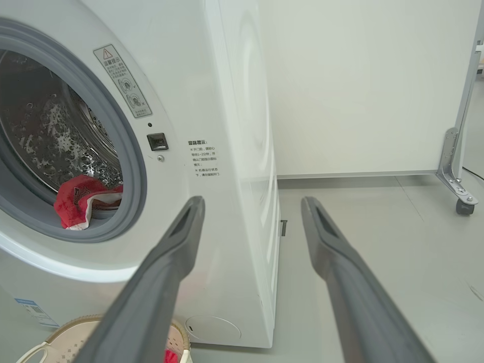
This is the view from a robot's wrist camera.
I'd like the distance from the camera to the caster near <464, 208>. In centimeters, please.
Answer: 67.2
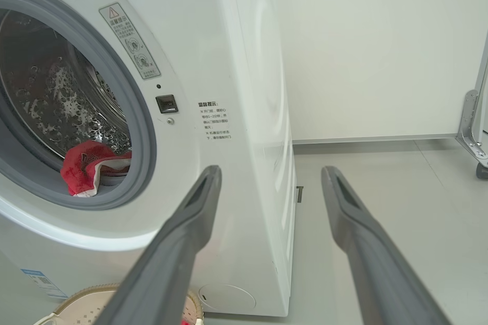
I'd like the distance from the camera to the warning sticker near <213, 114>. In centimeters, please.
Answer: 25.2
